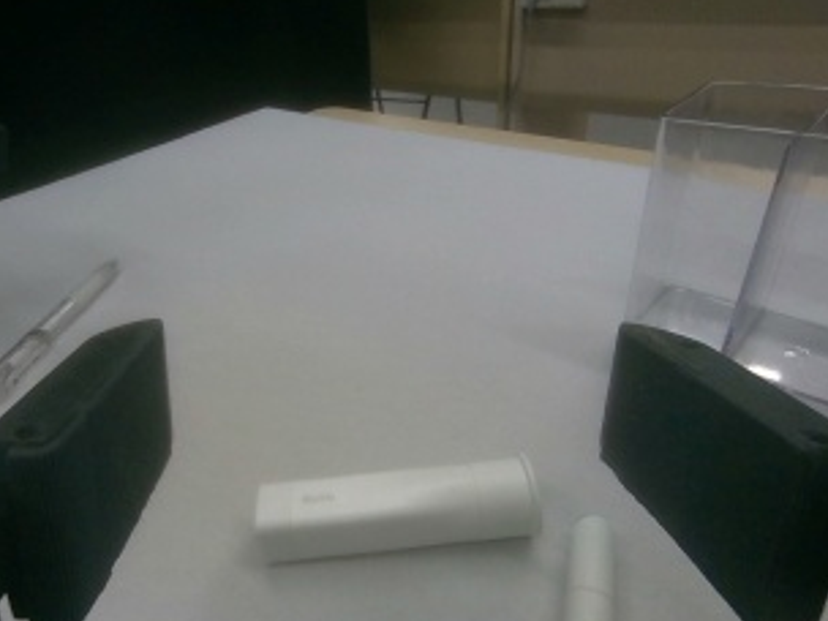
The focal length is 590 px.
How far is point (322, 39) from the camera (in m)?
1.359
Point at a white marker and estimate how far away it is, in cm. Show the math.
Location: (589, 548)
Edges: (567, 577), (611, 577)
Apparent size = 611 - 567 = 44 px
Actual size ≈ 1.2 cm
Distance from the camera = focal length · actual size / apparent size = 590 · 1.2 / 44 = 16.1 cm
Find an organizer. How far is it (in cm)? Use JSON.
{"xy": [772, 268], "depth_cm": 21.8}
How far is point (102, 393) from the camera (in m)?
0.073
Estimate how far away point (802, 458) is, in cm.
6.3
